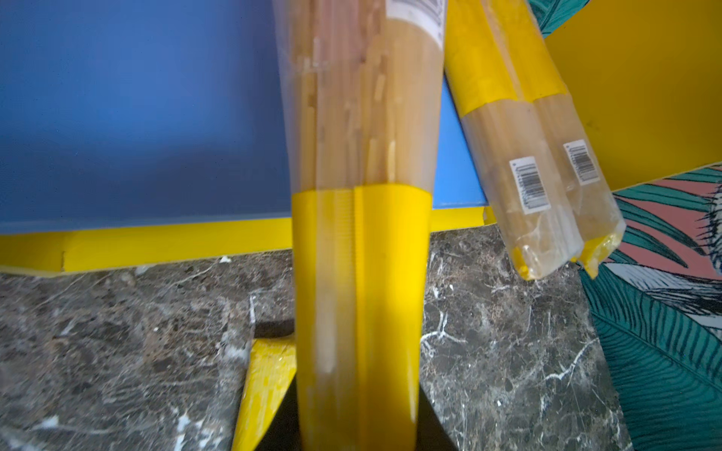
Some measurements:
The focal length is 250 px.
camera depth of point 179,79 = 12.1 centimetres.
point 75,86 camera depth = 10.2 centimetres.
nearest pick (point 378,377, point 579,124) = Point 378,377.
front-most of point 126,63, point 80,405 = Point 126,63.
